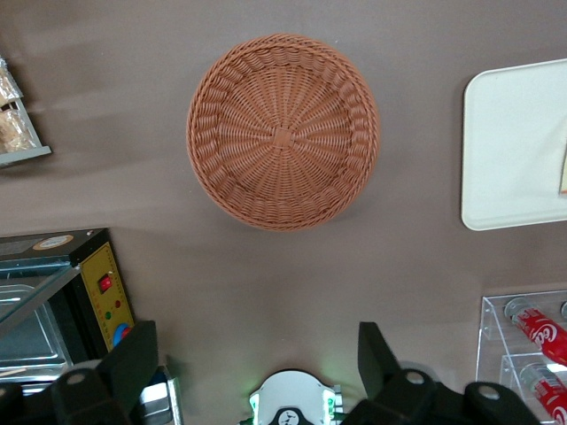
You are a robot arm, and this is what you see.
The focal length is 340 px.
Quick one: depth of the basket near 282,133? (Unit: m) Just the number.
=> 0.560
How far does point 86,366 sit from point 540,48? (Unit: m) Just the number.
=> 0.894
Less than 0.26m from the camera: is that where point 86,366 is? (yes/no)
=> no
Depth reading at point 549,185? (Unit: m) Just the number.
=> 0.583
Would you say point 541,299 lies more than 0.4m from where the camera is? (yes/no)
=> yes
